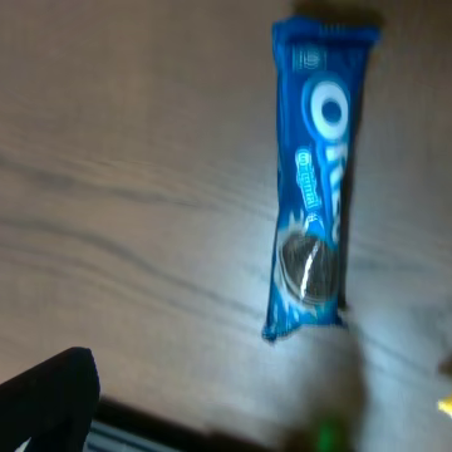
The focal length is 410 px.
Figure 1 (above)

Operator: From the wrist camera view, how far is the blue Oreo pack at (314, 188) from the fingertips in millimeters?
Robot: 137 mm from the fingertips.
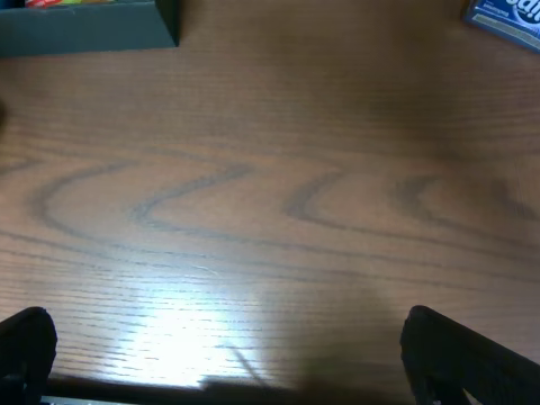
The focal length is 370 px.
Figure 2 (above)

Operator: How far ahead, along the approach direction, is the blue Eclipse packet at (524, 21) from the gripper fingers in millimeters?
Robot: 247 mm.
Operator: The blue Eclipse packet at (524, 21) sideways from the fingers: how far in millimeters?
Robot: Roughly 236 mm right.
